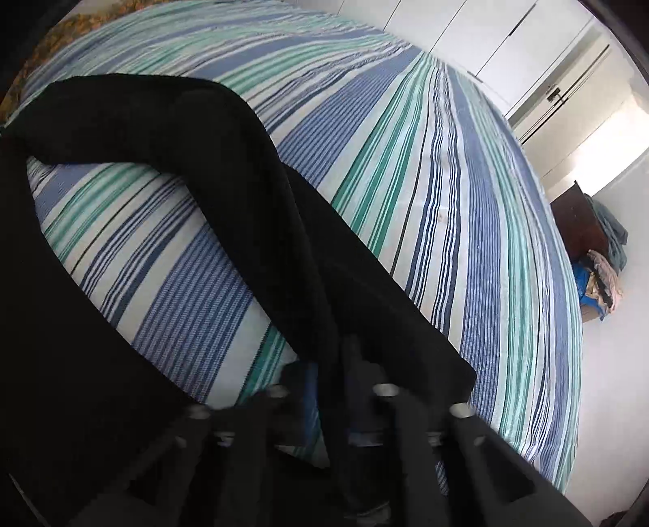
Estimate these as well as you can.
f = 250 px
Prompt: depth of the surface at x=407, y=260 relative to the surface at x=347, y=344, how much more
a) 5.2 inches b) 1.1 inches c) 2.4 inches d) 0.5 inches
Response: c) 2.4 inches

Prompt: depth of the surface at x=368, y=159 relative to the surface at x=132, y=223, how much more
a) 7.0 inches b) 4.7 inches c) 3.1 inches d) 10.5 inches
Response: c) 3.1 inches

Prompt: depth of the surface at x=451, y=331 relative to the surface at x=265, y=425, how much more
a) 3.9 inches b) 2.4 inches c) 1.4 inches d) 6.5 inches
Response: a) 3.9 inches

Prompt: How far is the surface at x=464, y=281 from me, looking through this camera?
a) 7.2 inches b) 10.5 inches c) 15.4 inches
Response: a) 7.2 inches

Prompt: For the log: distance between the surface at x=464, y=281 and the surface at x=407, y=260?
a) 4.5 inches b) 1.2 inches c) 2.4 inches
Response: c) 2.4 inches

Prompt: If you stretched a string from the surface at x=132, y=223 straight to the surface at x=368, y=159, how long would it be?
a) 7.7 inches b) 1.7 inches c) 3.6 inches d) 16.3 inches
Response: a) 7.7 inches

